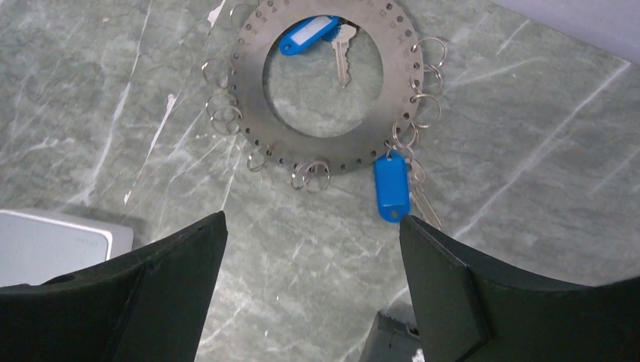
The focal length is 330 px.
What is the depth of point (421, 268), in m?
0.113
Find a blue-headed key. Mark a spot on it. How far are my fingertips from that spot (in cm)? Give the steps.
Where the fingertips would meet: pixel (313, 220), depth ≈ 14.9 cm
Blue-headed key: pixel (389, 166), depth ≈ 22.6 cm
Forward = object depth − fingertip depth = 22.6 − 14.9 = 7.7 cm
Right of the fingertips ≈ 5.0 cm
Down from the fingertips ≈ -2.8 cm
Distance = √(forward² + right² + down²) = √(7.7² + 5.0² + (-2.8)²) = 9.6 cm
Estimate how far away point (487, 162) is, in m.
0.222
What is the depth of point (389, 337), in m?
0.205
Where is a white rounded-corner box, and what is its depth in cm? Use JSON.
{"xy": [54, 243], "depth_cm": 23.9}
